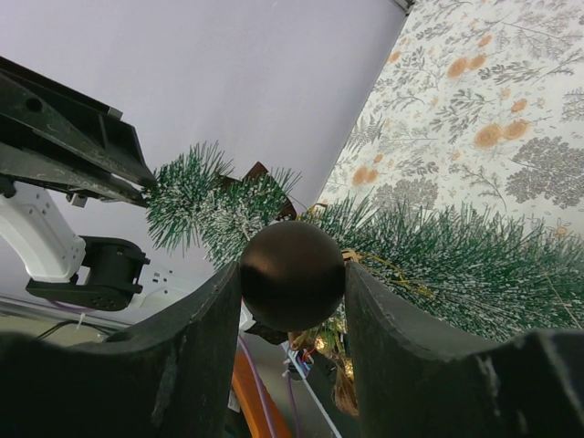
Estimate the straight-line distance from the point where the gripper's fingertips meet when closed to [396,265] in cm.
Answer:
9.4

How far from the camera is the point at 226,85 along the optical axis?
0.802 m

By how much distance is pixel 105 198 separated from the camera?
0.745 feet

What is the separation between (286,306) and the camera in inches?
5.40

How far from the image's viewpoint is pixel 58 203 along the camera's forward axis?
2.424 ft

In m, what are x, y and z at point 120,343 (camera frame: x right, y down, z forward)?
(-0.032, 0.022, 0.064)

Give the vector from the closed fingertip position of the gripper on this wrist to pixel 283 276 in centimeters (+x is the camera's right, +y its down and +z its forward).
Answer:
(-0.3, 0.1, -1.4)

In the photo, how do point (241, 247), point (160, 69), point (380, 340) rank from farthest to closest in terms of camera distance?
point (160, 69), point (241, 247), point (380, 340)

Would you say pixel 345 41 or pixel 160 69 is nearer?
pixel 160 69

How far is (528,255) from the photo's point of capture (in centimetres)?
24.2

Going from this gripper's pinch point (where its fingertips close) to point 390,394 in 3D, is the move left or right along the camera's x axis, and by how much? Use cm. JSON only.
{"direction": "right", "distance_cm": 2.2}

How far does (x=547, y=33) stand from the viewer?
49.9 cm

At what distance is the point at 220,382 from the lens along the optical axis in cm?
10.4

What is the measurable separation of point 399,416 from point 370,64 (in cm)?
96.9

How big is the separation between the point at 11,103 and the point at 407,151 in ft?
1.943

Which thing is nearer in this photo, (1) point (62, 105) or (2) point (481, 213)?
(1) point (62, 105)

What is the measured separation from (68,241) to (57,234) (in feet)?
0.089

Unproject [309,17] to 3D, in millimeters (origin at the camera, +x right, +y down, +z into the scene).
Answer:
(33, -478, 826)

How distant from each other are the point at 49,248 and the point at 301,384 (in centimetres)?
47.4

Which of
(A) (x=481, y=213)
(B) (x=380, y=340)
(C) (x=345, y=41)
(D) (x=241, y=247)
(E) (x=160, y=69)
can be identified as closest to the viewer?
(B) (x=380, y=340)

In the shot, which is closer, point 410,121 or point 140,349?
point 140,349

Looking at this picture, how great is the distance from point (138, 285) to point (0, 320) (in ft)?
1.570

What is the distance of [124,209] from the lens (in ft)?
2.566

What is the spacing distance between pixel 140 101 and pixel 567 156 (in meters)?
0.748

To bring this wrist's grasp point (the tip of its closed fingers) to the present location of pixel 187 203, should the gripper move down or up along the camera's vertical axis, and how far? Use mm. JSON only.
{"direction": "up", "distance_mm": 31}

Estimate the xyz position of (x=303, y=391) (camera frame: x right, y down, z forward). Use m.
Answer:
(0.014, 0.308, 0.651)

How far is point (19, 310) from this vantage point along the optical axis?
75.1 centimetres
